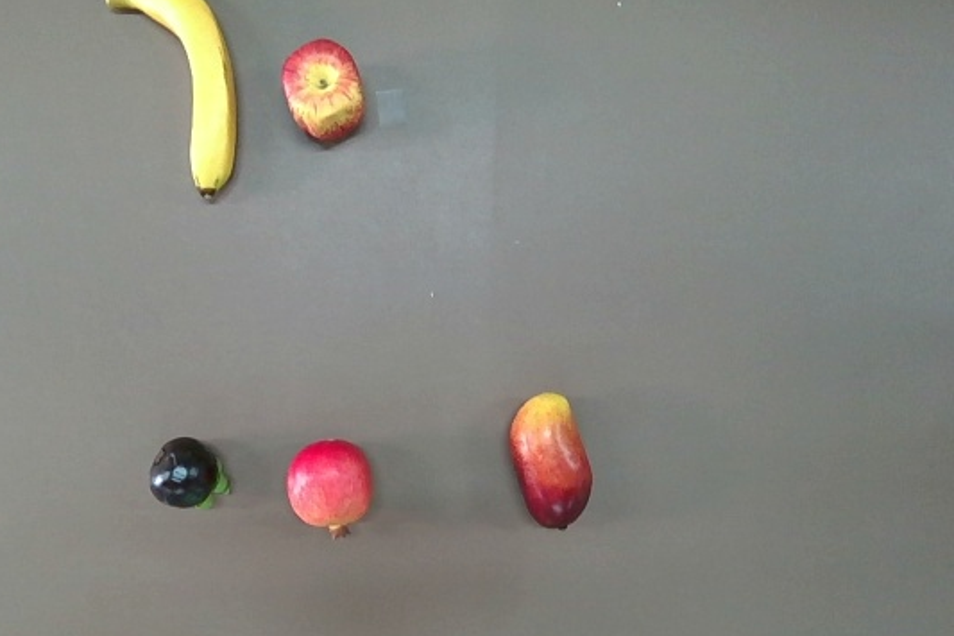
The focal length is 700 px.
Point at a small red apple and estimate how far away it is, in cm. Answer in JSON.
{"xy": [319, 72], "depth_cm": 54.8}
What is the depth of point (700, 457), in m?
0.648
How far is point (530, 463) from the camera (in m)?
0.605
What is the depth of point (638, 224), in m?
0.619
